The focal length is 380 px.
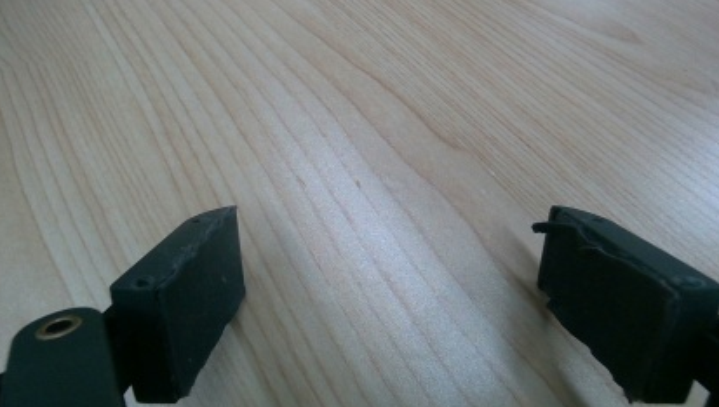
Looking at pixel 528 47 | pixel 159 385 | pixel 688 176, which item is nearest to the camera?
pixel 159 385

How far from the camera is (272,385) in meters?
0.09

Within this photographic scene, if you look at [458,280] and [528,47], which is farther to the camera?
[528,47]

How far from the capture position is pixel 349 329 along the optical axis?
9.6 cm

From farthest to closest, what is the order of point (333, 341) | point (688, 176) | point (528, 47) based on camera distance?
point (528, 47)
point (688, 176)
point (333, 341)

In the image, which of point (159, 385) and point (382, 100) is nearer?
point (159, 385)

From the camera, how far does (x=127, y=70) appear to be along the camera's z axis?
0.14 metres

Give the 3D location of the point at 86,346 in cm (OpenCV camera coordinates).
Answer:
(-3.8, 2.0, 5.2)

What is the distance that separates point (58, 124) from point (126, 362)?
10.9 centimetres

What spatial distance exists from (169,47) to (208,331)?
4.83 inches

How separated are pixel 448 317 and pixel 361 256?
0.092 feet

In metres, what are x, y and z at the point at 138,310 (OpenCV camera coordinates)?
(-0.034, 0.016, 0.058)

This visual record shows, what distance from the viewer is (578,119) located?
13.0 cm

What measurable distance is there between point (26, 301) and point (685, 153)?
0.657 feet

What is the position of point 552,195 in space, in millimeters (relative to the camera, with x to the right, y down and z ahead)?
(59, -2, 115)

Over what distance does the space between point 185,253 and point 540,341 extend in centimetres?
8.5

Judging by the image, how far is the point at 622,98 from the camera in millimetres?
134

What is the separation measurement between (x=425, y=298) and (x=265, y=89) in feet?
0.30

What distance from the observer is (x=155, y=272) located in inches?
2.40

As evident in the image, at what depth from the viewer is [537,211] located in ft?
0.37

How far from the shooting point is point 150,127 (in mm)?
128

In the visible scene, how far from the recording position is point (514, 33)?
15.1 centimetres

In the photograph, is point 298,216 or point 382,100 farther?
point 382,100
